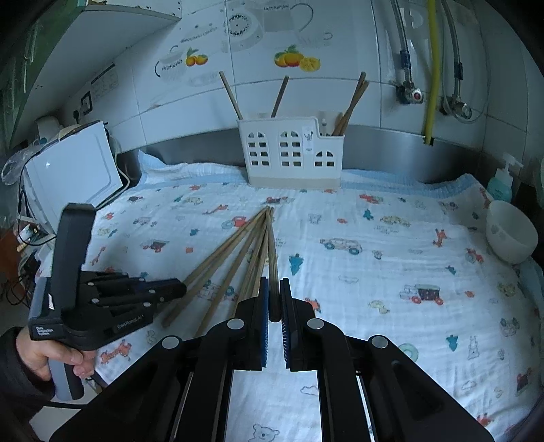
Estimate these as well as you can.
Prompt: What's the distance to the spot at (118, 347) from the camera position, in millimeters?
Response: 159 millimeters.

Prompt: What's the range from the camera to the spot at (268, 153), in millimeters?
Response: 370 millimeters.

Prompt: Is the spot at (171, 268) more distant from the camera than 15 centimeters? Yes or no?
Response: Yes.

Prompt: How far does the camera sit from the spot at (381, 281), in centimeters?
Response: 20.8 centimeters.

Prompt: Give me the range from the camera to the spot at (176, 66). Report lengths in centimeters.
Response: 37.4 centimeters.

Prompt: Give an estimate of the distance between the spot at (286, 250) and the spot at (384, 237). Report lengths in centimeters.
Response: 14.1 centimeters.

